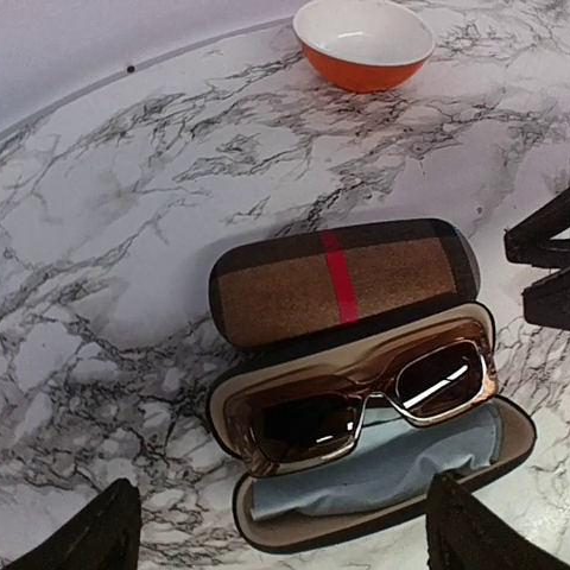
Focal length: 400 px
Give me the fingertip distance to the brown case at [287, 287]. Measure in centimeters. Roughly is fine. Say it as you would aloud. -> thirteen centimetres
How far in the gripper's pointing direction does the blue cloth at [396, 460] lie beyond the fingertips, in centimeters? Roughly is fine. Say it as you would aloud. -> seven centimetres
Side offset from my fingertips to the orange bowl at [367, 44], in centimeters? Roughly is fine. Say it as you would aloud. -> eight centimetres to the right
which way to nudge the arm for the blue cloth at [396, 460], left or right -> right
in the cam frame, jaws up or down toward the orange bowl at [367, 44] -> up
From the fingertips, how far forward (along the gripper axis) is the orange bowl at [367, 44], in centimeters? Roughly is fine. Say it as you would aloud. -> thirty-two centimetres
